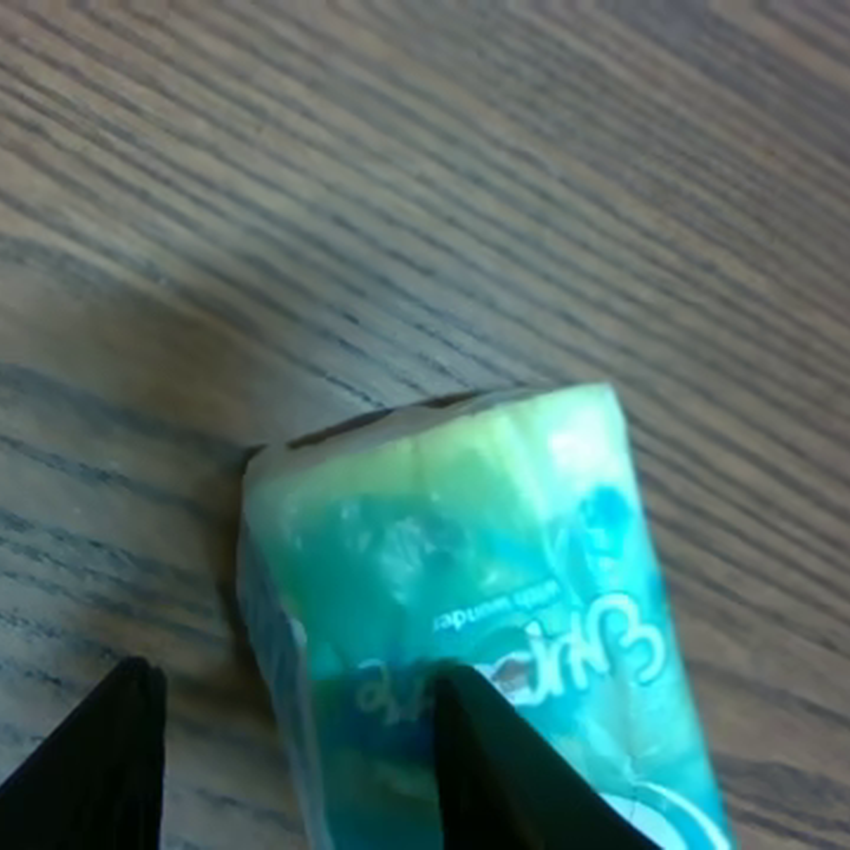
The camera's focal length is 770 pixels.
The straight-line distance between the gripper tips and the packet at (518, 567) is 3.0 cm.
